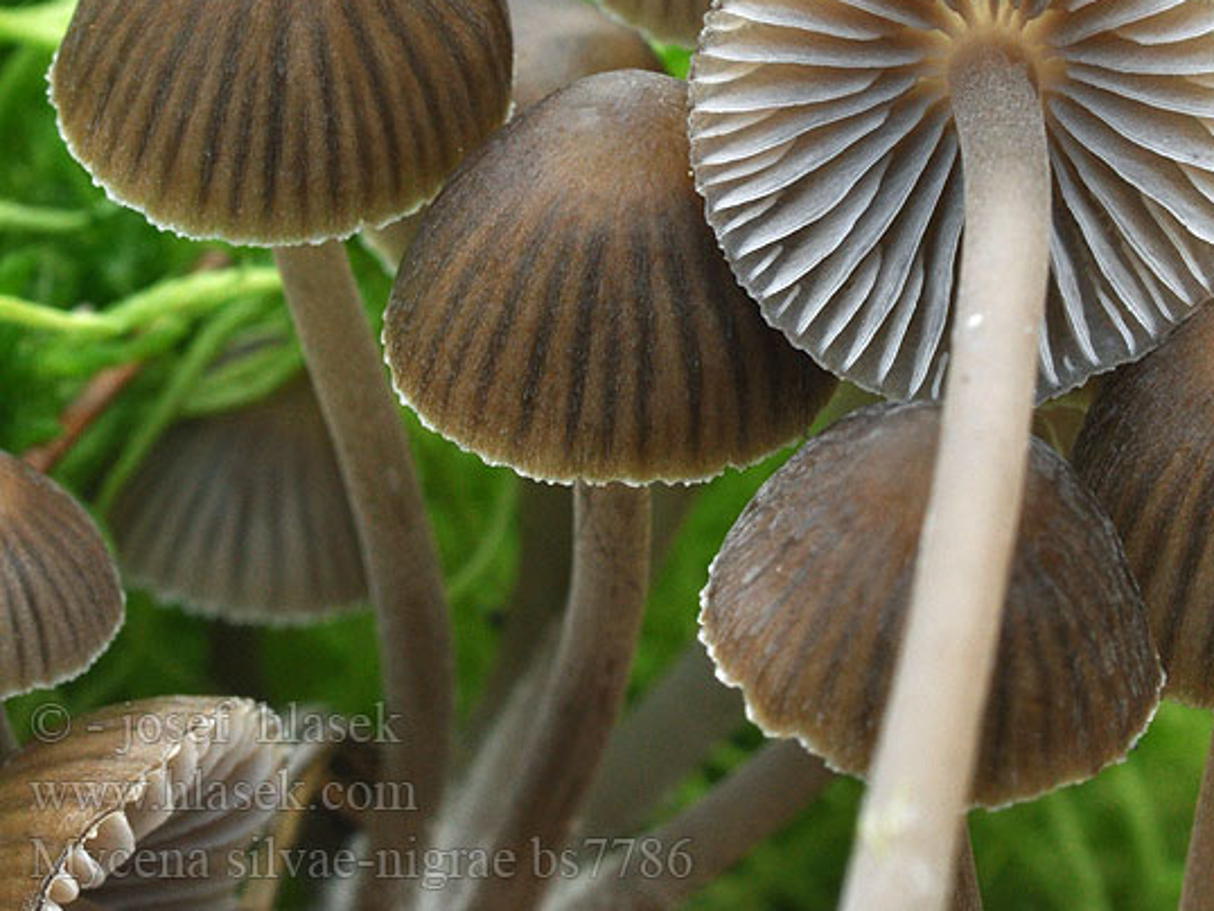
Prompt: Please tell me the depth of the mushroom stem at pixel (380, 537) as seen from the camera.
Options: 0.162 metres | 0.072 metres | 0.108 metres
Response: 0.108 metres

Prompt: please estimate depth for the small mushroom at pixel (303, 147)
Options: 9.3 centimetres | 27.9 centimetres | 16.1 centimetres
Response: 9.3 centimetres

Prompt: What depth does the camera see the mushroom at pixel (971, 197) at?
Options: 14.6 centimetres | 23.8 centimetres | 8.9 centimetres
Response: 8.9 centimetres

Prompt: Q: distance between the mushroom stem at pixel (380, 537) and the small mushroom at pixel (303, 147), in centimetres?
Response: 2.0 centimetres

